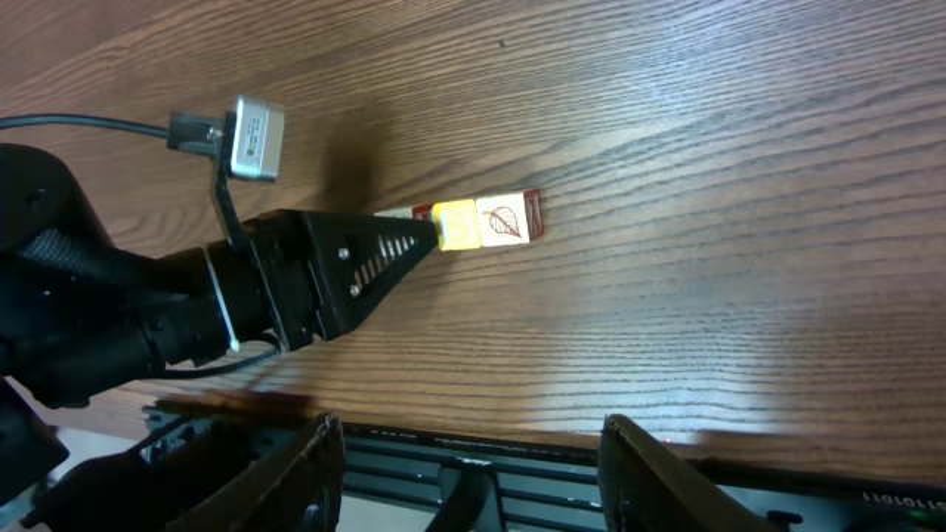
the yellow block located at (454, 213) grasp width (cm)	3
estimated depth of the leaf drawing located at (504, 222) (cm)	28
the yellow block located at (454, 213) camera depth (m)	0.29
